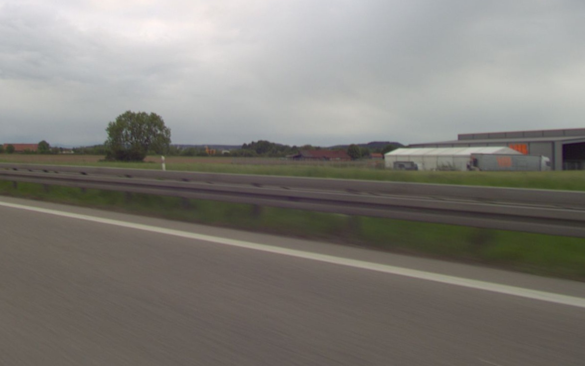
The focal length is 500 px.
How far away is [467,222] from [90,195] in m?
9.43

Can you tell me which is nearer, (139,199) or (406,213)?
(406,213)

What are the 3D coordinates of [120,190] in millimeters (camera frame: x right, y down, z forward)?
(-3970, 163, 11258)

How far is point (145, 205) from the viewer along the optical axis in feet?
36.3

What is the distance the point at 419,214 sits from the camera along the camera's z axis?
730 centimetres

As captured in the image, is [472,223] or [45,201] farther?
[45,201]

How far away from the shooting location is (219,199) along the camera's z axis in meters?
9.46

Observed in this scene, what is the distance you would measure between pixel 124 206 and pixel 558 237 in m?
8.55

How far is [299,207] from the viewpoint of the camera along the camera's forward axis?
8401mm

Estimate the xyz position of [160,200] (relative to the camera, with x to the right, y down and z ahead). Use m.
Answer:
(-3.02, 0.38, 11.21)

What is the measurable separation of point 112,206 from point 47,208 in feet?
5.08

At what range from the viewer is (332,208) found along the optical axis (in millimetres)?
8055

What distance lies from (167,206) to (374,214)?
5197mm

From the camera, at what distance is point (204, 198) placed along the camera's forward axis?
31.6 ft

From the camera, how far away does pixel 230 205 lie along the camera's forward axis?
10944 mm

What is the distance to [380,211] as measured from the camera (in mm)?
7595

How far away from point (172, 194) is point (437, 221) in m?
5.39

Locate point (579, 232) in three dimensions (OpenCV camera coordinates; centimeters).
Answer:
(327, 53, 623)

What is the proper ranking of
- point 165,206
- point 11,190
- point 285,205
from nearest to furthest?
1. point 285,205
2. point 165,206
3. point 11,190

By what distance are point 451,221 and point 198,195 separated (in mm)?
4818

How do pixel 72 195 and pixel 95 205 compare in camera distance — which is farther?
pixel 72 195

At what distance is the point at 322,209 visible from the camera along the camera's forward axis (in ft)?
26.8

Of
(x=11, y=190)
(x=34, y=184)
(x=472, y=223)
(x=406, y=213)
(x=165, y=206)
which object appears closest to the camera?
(x=472, y=223)
